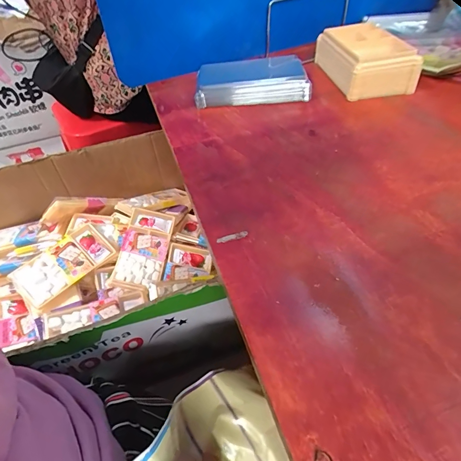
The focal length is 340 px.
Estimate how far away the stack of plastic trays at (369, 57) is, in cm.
44.4
